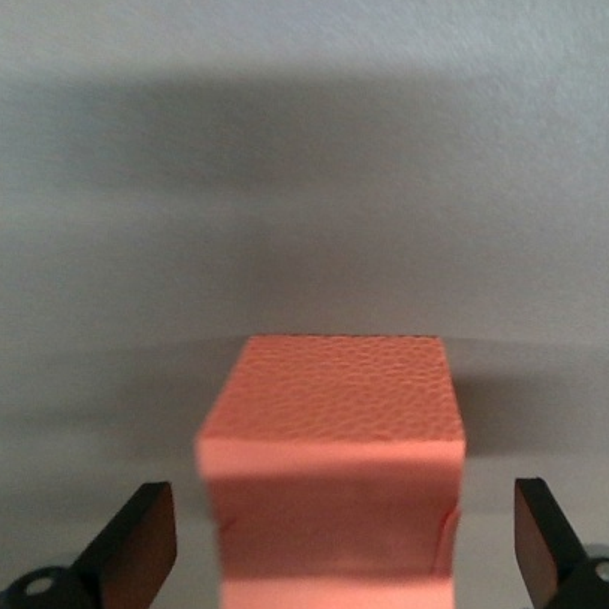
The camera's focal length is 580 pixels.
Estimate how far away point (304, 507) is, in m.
0.132
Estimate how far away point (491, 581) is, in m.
0.195
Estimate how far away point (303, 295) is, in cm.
16.5
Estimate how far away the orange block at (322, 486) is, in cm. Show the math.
True span ≈ 5.7 cm
Edge pixels: (207, 486), (458, 486)
Span in the image = 458 - 207 = 251 px
Distance = focal length * true span / span in the image = 580 * 5.7 / 251 = 13.2 cm
